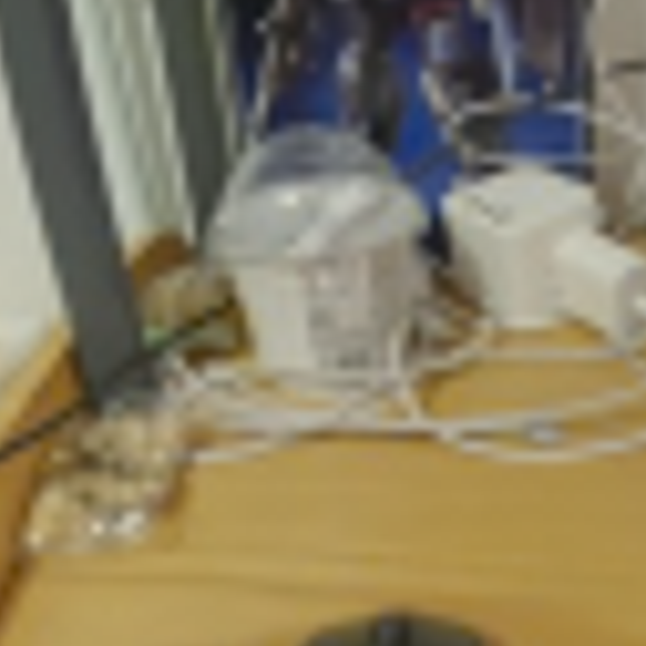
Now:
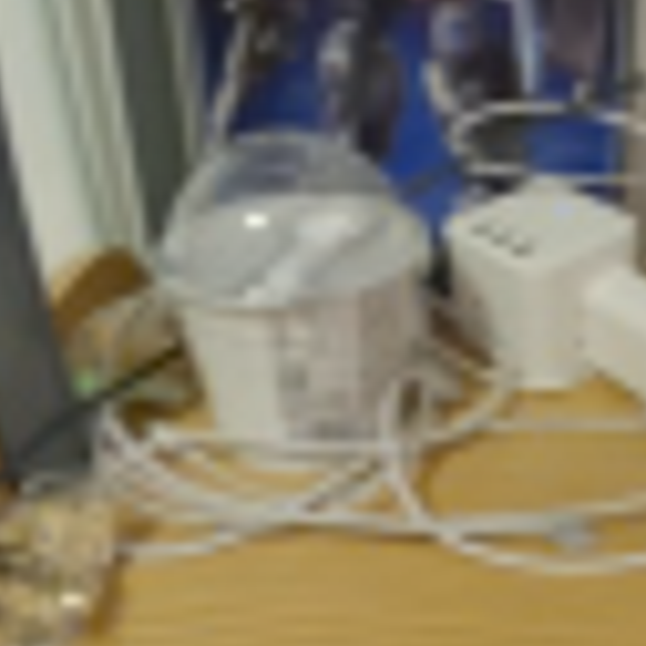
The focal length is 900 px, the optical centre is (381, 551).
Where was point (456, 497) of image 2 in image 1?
[452, 406]
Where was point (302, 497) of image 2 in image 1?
[329, 410]
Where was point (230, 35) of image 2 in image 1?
[262, 52]
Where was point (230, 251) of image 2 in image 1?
[269, 222]
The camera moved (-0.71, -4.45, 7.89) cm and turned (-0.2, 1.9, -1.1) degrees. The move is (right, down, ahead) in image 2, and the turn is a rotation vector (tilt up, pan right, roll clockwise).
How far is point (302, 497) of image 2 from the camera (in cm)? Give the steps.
Same point in image 1: (329, 410)
Lens distortion: small
Corrected for the turn = (329, 410) rotated by (0.2, -1.9, 1.1) degrees = (302, 405)
Disparity in y = 405 − 497 = -92 px
Pixels from centre = 405 − 551 = -146 px
Depth = (focal length × move down − pixels from centre × move ahead) ÷ disparity = (900 × (-4.45) − (-146) × 7.89) ÷ (-92) = (-4005 − (-1151.94)) ÷ (-92) = -2853.06 ÷ (-92) = 31.0 cm
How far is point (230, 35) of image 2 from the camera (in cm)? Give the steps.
Same point in image 1: (262, 52)
Lens distortion: too large to triangulate
Estimated depth ≈ 33.7 cm
